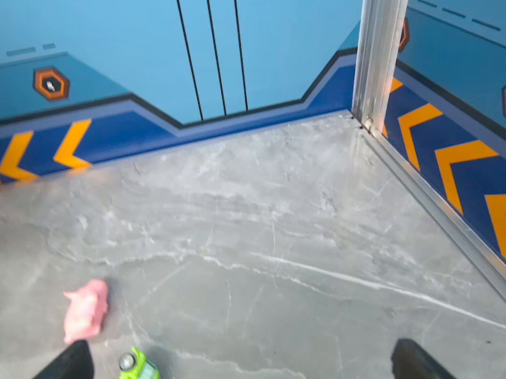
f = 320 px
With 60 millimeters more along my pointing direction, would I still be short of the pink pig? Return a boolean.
True
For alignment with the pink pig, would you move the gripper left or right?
left
